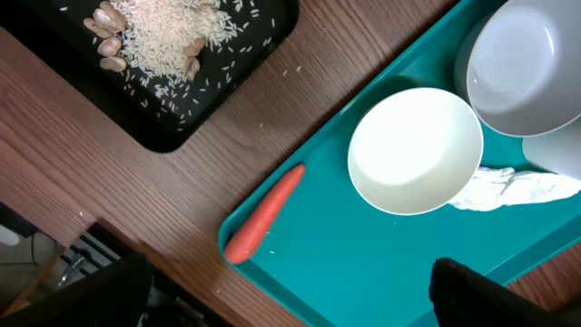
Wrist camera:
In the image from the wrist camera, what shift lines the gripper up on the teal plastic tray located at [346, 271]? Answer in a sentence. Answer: I'd say 0.07 metres to the right and 0.21 metres down.
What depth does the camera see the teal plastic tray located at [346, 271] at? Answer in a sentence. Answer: That's 0.37 metres.
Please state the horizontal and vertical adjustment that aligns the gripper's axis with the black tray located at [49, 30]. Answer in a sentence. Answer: To center the black tray located at [49, 30] on the tool axis, the gripper moves 0.22 metres to the left and 0.06 metres up.
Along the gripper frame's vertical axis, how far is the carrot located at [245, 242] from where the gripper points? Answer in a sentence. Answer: In the tool frame, the vertical correction needed to align with the carrot located at [245, 242] is 0.14 metres down.
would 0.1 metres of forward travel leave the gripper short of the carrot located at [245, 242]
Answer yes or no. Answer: yes
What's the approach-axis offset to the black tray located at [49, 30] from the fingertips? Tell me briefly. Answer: Around 0.22 metres forward.
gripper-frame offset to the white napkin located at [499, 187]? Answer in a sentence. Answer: In the end effector's own frame, reaching the white napkin located at [499, 187] takes a move of 0.22 metres to the right, 0.09 metres down and 0.19 metres forward.
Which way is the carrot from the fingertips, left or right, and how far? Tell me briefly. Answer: 0.05 metres to the left, more or less.
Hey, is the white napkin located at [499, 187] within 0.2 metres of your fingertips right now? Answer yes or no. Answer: no
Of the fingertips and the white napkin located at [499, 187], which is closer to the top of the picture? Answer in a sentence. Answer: The white napkin located at [499, 187] is nearer the top of the picture than the fingertips.
